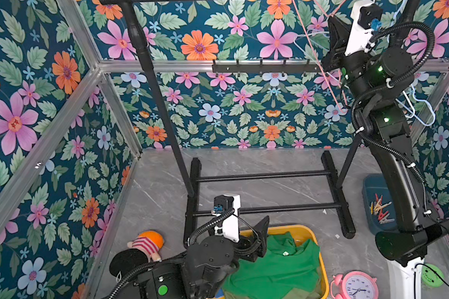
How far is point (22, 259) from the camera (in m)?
0.682
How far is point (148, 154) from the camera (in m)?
1.230
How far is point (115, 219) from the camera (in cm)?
106.8
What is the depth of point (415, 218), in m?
0.518
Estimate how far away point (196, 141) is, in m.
1.235
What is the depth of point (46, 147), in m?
0.706
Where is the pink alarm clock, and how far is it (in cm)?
(349, 290), 83.1 cm
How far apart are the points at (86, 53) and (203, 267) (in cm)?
84.8
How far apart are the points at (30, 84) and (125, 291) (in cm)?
59.7
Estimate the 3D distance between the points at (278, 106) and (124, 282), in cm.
83.8
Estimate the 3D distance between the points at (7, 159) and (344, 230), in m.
0.955
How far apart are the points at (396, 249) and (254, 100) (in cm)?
74.4
